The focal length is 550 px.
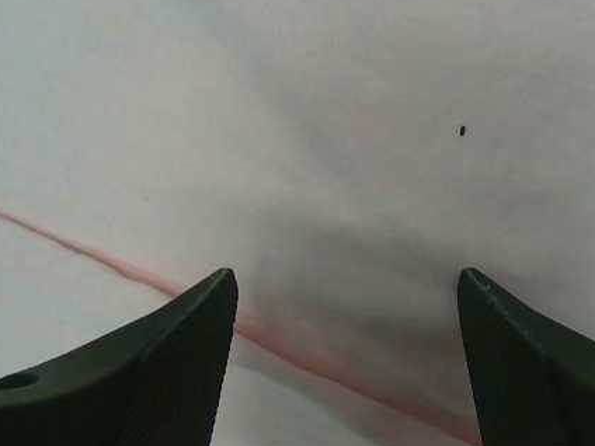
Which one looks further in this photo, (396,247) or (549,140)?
(396,247)

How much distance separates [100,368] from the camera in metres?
0.085

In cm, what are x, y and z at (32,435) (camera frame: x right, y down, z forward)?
(-2.7, 2.2, 6.0)

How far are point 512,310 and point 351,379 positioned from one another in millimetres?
73

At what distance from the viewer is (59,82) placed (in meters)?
0.182

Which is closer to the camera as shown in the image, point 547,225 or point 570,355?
point 570,355

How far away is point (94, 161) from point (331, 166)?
0.264 feet

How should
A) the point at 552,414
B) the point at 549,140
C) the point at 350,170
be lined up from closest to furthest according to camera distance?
the point at 552,414 → the point at 549,140 → the point at 350,170

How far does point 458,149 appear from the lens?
0.141 m

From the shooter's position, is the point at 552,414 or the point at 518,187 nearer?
the point at 552,414

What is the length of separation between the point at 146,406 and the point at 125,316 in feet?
0.361

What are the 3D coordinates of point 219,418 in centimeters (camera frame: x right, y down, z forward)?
(-2.6, 6.6, 19.1)

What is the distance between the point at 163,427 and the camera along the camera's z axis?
0.097 metres

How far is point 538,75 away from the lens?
0.129 meters

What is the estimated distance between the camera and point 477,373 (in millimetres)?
126

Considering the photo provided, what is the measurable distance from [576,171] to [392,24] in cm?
6.0

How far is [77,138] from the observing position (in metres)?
0.184

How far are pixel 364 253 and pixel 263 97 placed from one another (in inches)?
2.08

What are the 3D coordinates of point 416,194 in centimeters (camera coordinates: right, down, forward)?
(3.2, -0.8, 14.7)

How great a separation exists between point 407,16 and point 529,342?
8.8 cm

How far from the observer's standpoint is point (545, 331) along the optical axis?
9.5 cm

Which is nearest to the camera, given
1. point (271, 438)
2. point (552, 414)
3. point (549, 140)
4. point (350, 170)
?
point (552, 414)

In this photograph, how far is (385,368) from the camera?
0.163 metres
